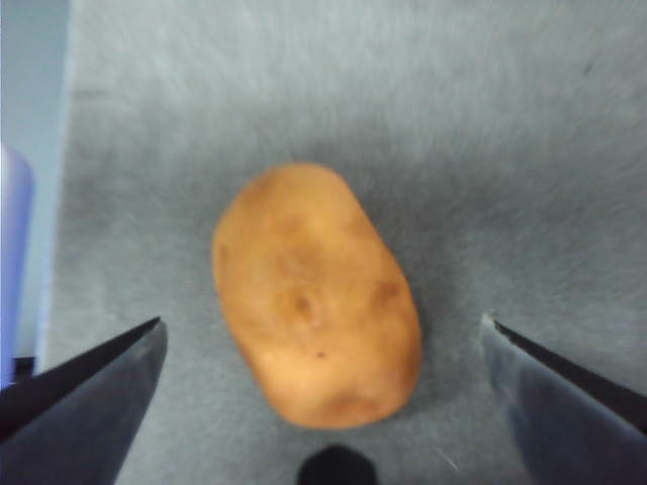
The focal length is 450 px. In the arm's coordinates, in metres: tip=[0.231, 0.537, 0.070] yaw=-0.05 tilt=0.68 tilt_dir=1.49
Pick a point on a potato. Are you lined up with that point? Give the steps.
Potato: at (314, 298)
Where the gripper would land, going straight down: (331, 328)
Error right in the picture ~ -0.004 m
Error up in the picture ~ 0.009 m
Picture right, in the arm's axes = (cos(yaw), sin(yaw)) = (cos(-0.05), sin(-0.05)) = (0.999, -0.050)
Picture up, in the arm's axes = (-sin(yaw), cos(yaw)) = (0.050, 0.999)
Move = error right * picture right + error up * picture up = -0.004 * (0.999, -0.050) + 0.009 * (0.050, 0.999) = (-0.004, 0.009) m
New position = tip + move = (0.231, 0.537) + (-0.004, 0.009) = (0.227, 0.546) m
Length of the move = sqrt((-0.004)**2 + 0.009**2) = 0.010 m
Lined up (within 0.02 m)? 0.010 < 0.02, so yes
